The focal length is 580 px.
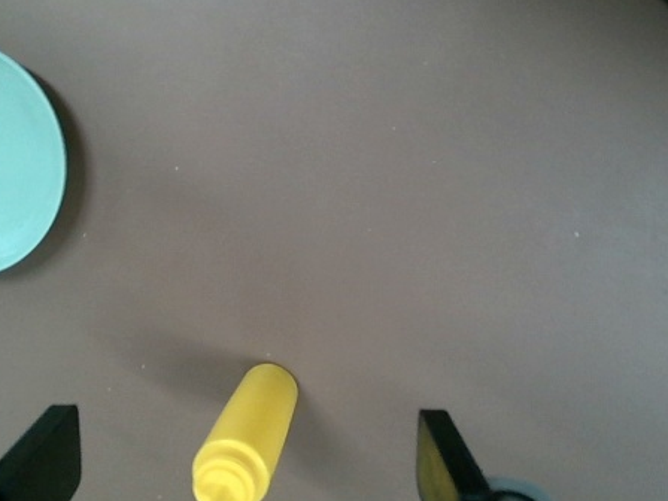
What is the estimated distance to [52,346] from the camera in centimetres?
50.7

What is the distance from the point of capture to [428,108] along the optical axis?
440 millimetres

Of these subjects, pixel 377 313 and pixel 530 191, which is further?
pixel 377 313

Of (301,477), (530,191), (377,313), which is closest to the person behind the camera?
(530,191)

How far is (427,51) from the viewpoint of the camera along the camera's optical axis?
0.432 metres

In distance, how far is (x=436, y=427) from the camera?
140 mm

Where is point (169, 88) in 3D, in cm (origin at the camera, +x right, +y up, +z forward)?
(-13.5, 13.2, 45.5)

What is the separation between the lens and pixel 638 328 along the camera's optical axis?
45.6cm

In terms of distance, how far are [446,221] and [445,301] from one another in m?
0.064

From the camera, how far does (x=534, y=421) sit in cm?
47.7

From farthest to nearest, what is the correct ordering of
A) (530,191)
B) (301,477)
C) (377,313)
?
(301,477) → (377,313) → (530,191)

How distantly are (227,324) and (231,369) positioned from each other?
0.039 metres

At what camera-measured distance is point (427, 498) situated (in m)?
0.144

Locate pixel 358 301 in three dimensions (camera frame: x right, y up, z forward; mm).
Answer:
(19, -41, 473)

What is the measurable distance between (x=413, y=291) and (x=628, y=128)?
19.8 cm

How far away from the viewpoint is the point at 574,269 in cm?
45.2

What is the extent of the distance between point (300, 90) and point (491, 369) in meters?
0.267

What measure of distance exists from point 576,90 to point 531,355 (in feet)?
0.671

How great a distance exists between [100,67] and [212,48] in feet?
0.322

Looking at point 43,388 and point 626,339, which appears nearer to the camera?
point 626,339

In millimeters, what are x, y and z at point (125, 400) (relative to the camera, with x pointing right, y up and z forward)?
(-185, -133, 510)

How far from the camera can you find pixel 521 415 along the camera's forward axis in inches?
18.80

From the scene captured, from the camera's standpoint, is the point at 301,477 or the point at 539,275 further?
the point at 301,477
